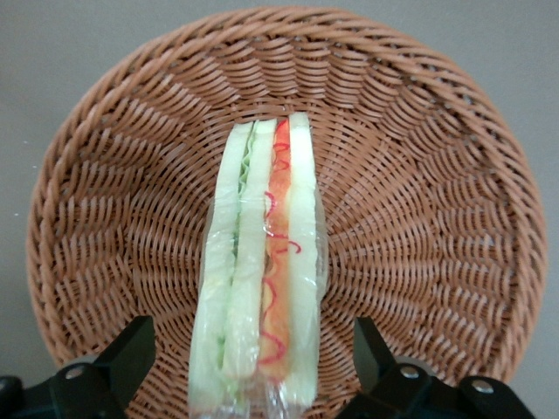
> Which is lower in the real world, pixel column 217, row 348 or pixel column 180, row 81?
pixel column 180, row 81
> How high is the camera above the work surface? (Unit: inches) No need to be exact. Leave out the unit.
9
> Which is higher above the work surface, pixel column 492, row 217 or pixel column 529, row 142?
pixel column 492, row 217
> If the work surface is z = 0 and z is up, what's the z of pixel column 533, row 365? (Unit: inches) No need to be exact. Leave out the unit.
0
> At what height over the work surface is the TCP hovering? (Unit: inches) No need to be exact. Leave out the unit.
3
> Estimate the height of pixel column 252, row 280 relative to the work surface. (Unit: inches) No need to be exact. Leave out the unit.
4
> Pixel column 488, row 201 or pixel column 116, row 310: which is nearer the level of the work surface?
pixel column 116, row 310
